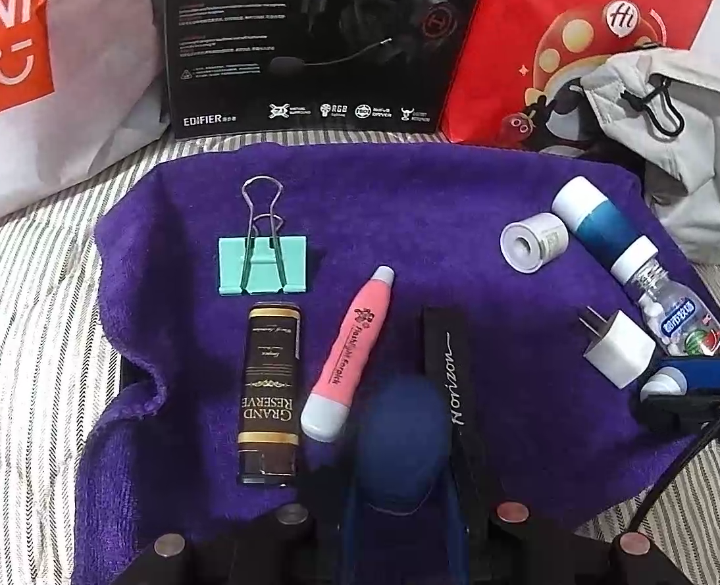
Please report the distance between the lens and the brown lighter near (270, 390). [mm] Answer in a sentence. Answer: The estimated depth of the brown lighter near (270, 390) from the camera is 150 mm.
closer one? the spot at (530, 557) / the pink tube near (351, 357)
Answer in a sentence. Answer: Between the spot at (530, 557) and the pink tube near (351, 357), the one that comes first in depth is the spot at (530, 557).
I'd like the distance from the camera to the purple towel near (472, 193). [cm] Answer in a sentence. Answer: The purple towel near (472, 193) appears at a camera distance of 24.6 cm.
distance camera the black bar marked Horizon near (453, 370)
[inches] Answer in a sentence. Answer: The range from the camera to the black bar marked Horizon near (453, 370) is 6.4 in.
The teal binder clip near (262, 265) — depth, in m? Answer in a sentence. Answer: From the viewpoint of this photo, the teal binder clip near (262, 265) is 0.184 m away.
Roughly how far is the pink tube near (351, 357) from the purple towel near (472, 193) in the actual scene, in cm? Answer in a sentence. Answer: A straight line from the pink tube near (351, 357) to the purple towel near (472, 193) would be 14.5 cm long.
